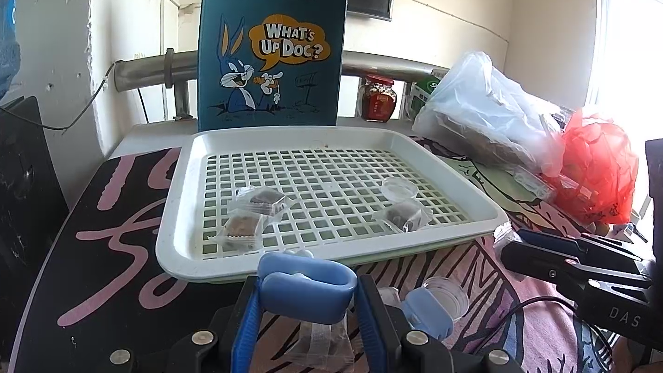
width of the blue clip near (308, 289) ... 4 cm
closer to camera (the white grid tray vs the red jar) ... The white grid tray
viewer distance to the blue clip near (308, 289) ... 11 cm
